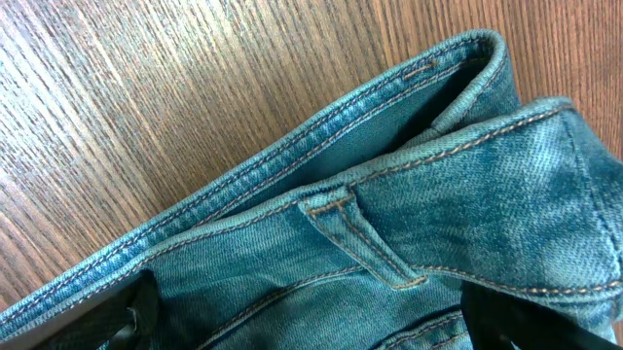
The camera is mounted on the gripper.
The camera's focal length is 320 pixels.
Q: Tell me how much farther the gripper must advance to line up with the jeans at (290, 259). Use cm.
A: 0.8cm
